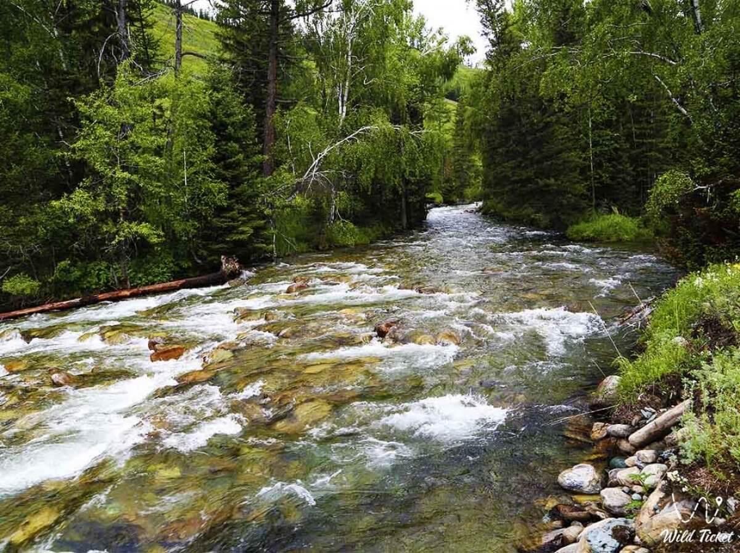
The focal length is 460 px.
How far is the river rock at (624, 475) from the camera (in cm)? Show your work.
Edges: (609, 475), (639, 476)
Real size ≈ 28.8 cm
Size in the image = √((639 − 609)² + (476 − 475)²) = 30 px
Depth = focal length × real size ÷ size in the image = 460 × 28.8 ÷ 30 = 441.6 cm
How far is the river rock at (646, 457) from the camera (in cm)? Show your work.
Edges: (635, 455), (658, 455)
Real size ≈ 23.4 cm
Size in the image = 658 − 635 = 23 px
Depth = focal length × real size ÷ size in the image = 460 × 23.4 ÷ 23 = 468.0 cm
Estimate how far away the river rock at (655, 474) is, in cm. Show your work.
Edges: (639, 473), (666, 473)
Real size ≈ 23.7 cm
Size in the image = 666 − 639 = 27 px
Depth = focal length × real size ÷ size in the image = 460 × 23.7 ÷ 27 = 403.8 cm
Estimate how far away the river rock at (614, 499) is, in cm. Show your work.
Edges: (601, 501), (632, 501)
Real size ≈ 28.2 cm
Size in the image = 632 − 601 = 31 px
Depth = focal length × real size ÷ size in the image = 460 × 28.2 ÷ 31 = 418.5 cm
